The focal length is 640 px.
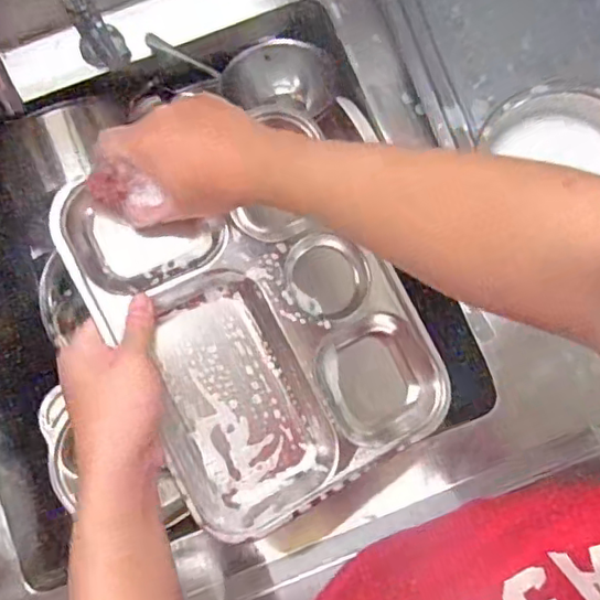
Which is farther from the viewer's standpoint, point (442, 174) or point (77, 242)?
point (77, 242)

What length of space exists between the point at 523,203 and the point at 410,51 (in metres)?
0.41

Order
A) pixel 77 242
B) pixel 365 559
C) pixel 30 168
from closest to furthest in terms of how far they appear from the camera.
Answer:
1. pixel 77 242
2. pixel 365 559
3. pixel 30 168

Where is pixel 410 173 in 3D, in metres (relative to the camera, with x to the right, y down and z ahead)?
(0.067, -0.076, 0.386)

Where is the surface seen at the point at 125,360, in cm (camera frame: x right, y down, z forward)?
(-12.3, 4.2, 45.0)

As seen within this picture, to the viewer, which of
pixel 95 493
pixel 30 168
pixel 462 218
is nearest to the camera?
pixel 462 218

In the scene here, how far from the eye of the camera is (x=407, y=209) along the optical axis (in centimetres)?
39.1

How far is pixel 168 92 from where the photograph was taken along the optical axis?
2.506 ft

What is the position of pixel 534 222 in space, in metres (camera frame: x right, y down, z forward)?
(0.122, -0.040, 0.334)

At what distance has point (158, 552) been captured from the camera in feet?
1.37

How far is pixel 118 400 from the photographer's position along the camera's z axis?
43.7 centimetres

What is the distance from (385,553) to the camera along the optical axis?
0.54 metres

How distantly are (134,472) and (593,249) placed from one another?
311mm

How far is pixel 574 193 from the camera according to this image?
31.9 centimetres

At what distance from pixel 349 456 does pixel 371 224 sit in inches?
7.86

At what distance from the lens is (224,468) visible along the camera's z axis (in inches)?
19.51

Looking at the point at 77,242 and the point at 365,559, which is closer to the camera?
the point at 77,242

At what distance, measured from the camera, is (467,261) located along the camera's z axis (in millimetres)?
369

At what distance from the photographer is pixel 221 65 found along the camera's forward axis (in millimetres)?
758

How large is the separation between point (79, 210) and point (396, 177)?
24.3cm

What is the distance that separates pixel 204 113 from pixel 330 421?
25.3 cm

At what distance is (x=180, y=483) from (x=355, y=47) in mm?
501

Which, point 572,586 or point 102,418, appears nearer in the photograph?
point 572,586
